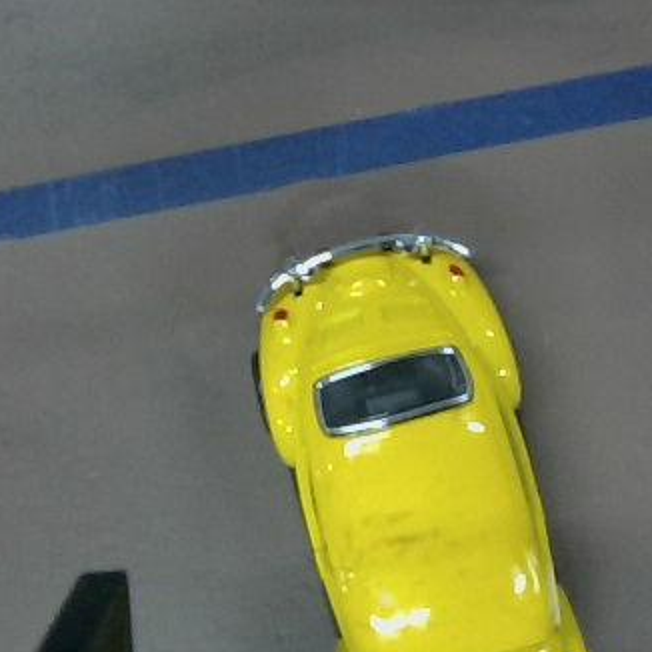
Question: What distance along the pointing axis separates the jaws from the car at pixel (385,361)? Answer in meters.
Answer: 0.005 m

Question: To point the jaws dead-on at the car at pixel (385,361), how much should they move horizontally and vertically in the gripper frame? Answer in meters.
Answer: left by 0.004 m, up by 0.040 m

